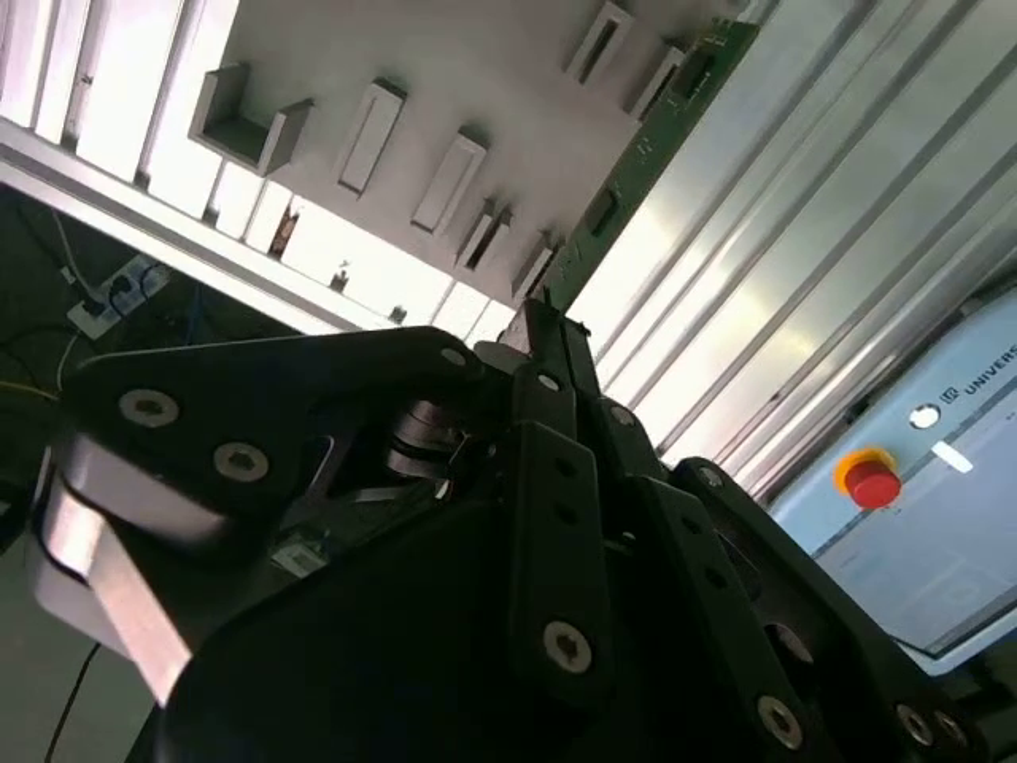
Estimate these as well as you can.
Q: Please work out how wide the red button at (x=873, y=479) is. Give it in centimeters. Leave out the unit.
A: 3.1
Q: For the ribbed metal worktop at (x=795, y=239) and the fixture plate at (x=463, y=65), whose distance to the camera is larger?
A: ribbed metal worktop
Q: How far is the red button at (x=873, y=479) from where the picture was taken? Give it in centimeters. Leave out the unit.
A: 37.5
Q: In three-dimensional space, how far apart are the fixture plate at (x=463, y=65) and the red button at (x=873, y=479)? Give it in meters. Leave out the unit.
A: 0.330
